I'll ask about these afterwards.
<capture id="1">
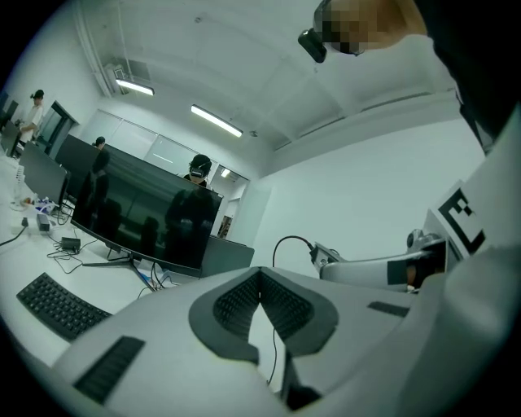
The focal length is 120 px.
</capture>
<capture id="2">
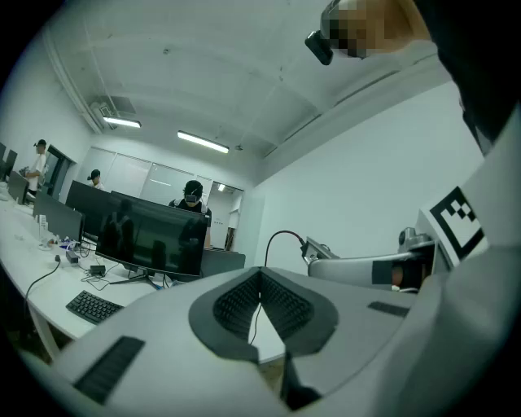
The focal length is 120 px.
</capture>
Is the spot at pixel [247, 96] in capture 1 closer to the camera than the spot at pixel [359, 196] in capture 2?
nope
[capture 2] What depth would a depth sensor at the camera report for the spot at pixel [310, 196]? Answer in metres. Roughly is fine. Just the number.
1.6
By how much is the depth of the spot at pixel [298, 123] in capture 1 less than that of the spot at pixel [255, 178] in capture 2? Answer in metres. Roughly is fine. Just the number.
1.2
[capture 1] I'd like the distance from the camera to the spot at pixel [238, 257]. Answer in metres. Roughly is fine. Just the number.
0.7
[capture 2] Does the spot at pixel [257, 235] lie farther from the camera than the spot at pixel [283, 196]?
yep
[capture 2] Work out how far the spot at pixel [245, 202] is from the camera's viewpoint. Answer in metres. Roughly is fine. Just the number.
3.4
